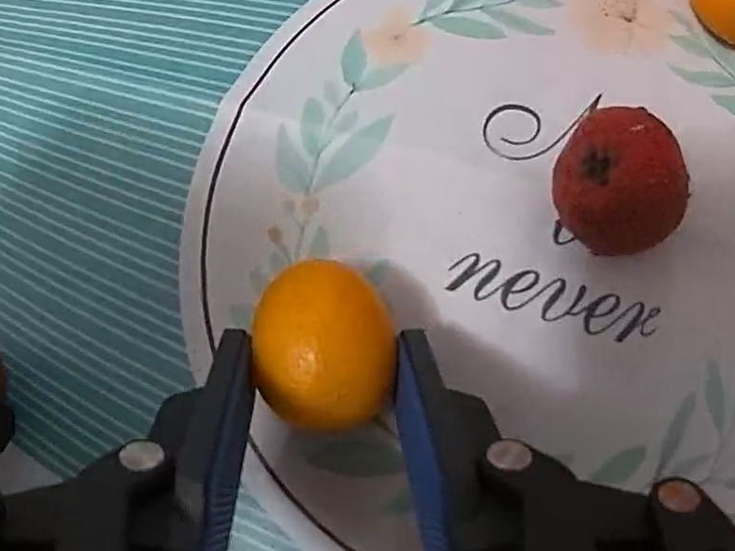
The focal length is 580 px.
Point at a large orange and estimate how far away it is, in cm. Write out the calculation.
Location: (322, 331)
Edges: (323, 260), (323, 430)
Size in pixels = 430 − 260 = 170 px
Physical size ≈ 3.5 cm
Distance from the camera = focal length × physical size / size in pixels = 580 × 3.5 / 170 = 11.9 cm
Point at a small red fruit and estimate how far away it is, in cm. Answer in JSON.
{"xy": [621, 187], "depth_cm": 10.8}
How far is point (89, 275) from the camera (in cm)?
15.7
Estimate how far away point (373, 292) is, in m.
0.118
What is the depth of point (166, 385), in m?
0.140
